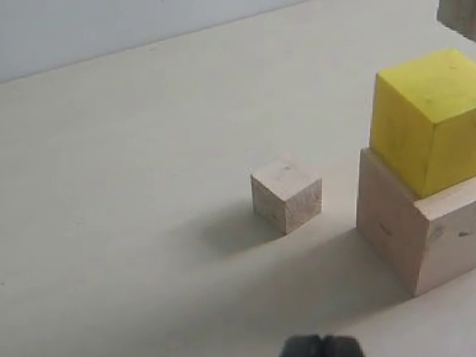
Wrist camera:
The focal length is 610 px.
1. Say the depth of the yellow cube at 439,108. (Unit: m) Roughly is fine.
0.35
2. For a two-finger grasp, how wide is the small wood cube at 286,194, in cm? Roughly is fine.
6
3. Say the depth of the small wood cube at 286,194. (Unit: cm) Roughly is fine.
45
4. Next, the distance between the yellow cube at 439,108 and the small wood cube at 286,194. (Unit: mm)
142
